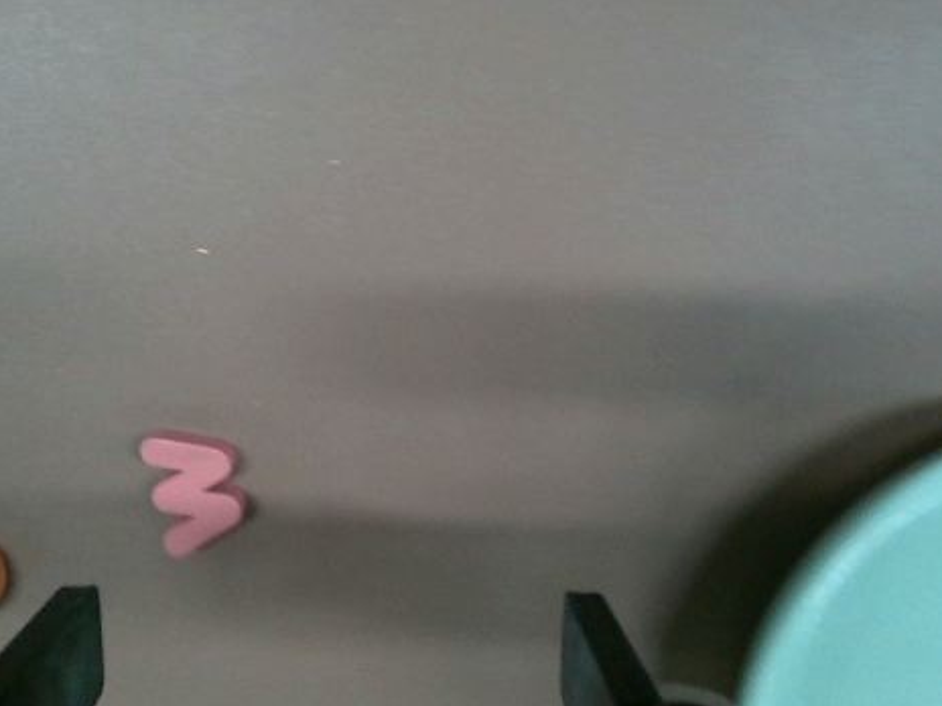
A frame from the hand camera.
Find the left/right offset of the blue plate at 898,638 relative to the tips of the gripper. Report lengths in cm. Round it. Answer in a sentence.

The left-right offset of the blue plate at 898,638 with respect to the end effector is 16 centimeters to the right.

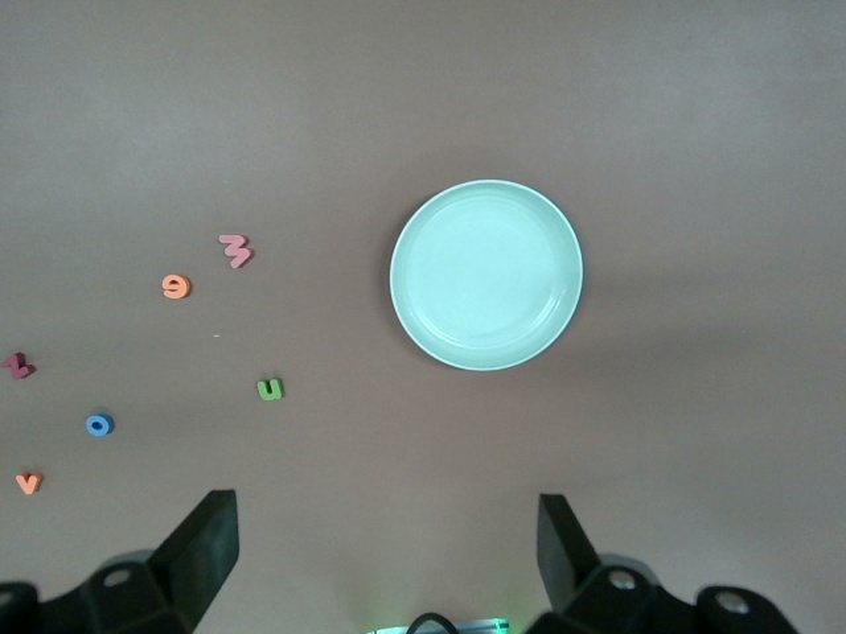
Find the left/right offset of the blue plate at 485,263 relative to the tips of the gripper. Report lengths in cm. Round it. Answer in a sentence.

The left-right offset of the blue plate at 485,263 with respect to the end effector is 8 centimeters to the right.

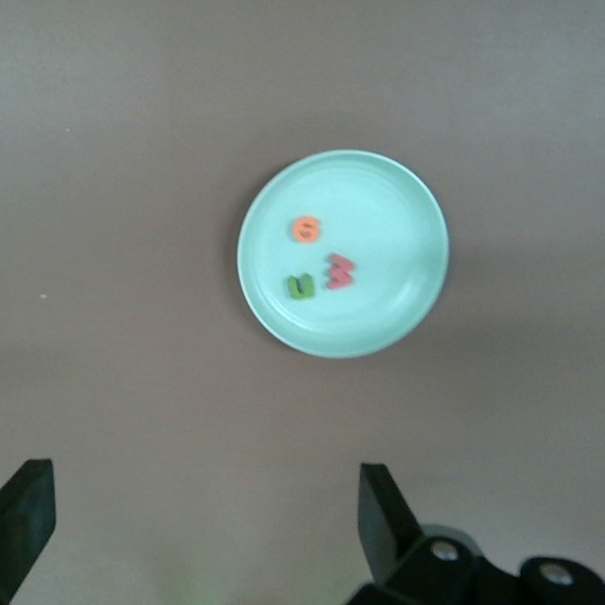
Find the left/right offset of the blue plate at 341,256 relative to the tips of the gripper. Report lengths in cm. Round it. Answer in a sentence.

The left-right offset of the blue plate at 341,256 with respect to the end effector is 11 centimeters to the right.

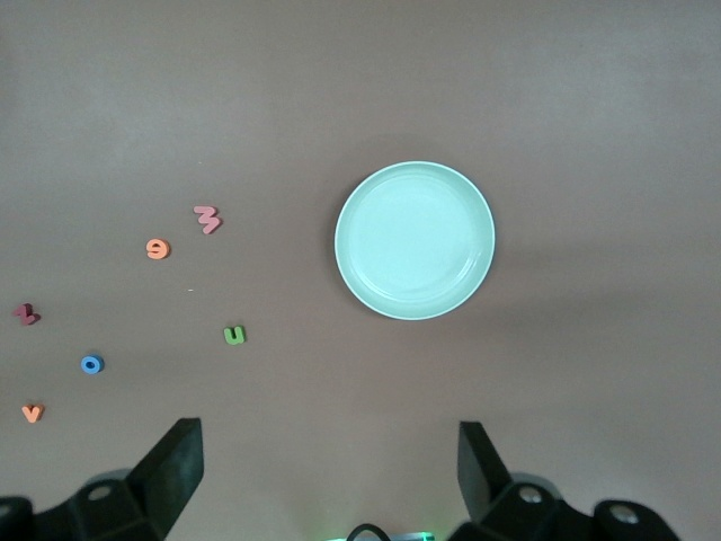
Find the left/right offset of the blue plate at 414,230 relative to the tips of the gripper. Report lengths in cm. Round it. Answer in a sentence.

The left-right offset of the blue plate at 414,230 with respect to the end effector is 8 centimeters to the right.

